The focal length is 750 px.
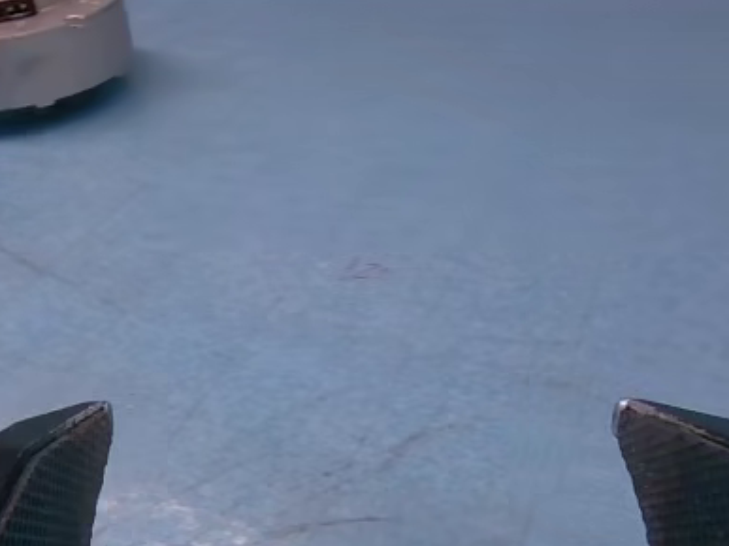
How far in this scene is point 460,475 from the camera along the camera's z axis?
0.16 meters

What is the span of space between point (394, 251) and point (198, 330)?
0.07 metres

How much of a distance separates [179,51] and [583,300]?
0.822 ft

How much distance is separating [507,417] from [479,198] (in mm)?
100

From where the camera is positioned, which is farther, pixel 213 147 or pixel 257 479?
pixel 213 147

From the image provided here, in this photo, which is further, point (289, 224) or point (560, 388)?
point (289, 224)

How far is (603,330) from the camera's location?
8.10 inches

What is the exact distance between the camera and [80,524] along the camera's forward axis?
0.276 feet

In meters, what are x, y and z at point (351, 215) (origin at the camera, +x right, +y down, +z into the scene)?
(-0.005, -0.019, 0.253)

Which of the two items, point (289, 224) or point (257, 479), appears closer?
point (257, 479)

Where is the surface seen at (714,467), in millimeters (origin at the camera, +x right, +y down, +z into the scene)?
(38, 21, 84)

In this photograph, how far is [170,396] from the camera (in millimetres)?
181

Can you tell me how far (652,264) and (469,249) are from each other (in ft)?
0.17

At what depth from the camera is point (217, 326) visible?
0.20 metres

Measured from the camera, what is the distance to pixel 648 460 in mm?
97

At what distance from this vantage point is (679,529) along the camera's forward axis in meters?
0.09

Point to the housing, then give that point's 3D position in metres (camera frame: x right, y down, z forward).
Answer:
(10, 38), at (-0.136, -0.091, 0.281)

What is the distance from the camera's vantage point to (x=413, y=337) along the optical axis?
0.20 m
